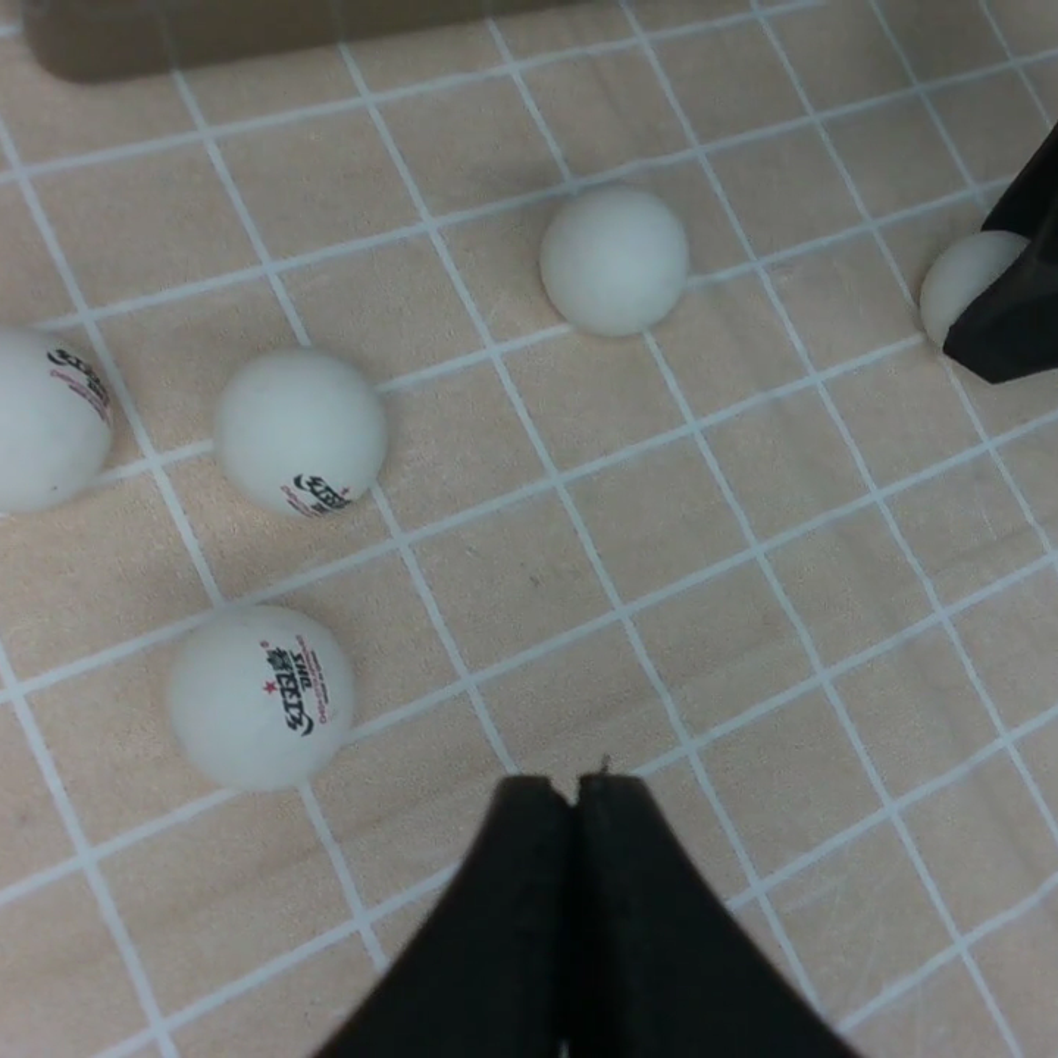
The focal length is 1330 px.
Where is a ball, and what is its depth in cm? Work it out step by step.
Position in the image: (9, 401)
Endpoints: (9, 328), (9, 512)
Span in pixels = 512 - 328 = 184 px
Actual span ≈ 3.9 cm
Depth = focal length · actual span / span in pixels = 1330 · 3.9 / 184 = 28.2 cm
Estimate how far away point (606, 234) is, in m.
0.348
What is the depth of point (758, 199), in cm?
41.6
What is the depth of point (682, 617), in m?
0.362
